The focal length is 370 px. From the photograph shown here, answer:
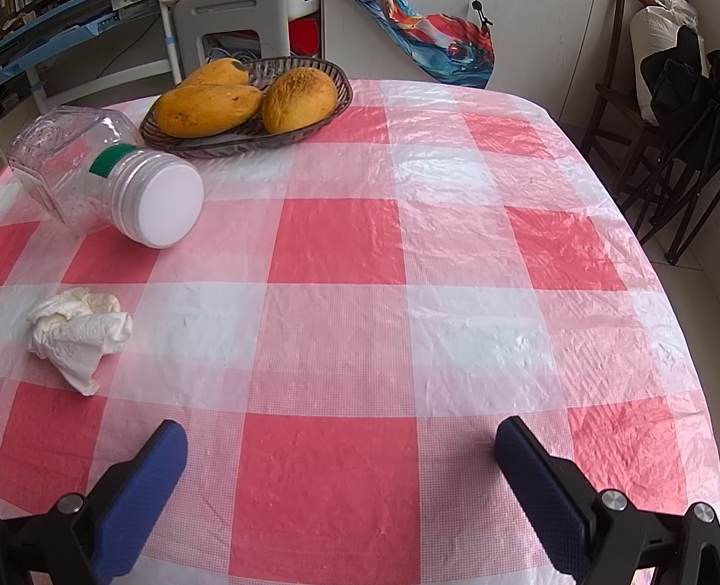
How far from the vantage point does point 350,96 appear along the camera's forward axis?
0.712 feet

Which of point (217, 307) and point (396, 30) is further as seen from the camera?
point (396, 30)

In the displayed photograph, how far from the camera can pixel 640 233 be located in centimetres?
84.2

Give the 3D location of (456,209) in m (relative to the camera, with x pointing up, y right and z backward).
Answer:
(0.041, 0.048, -0.176)

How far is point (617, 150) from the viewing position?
3.256ft

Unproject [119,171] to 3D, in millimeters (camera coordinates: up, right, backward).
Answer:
(51, -97, -123)

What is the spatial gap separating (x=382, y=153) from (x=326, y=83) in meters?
0.06

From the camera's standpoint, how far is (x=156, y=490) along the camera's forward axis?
3.13 inches

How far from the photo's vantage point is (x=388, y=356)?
12.7cm

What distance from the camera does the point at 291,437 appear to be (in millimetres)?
108

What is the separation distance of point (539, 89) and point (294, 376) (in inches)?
48.99

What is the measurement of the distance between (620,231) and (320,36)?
3.283ft

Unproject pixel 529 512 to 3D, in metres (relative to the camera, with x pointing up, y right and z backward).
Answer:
(-0.057, 0.046, -0.079)

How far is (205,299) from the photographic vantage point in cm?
13.9

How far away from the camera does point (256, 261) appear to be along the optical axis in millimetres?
152

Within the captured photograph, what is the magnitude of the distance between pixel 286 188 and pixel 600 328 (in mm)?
163

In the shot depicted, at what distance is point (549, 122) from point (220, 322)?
285mm

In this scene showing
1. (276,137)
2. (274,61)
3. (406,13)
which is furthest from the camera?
(406,13)

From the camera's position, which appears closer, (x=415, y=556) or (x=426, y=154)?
(x=415, y=556)

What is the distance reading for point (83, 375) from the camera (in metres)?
0.11

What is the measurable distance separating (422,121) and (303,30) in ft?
2.81

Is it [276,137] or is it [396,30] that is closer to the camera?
[276,137]

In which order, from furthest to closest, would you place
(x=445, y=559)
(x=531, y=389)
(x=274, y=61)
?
(x=274, y=61)
(x=531, y=389)
(x=445, y=559)
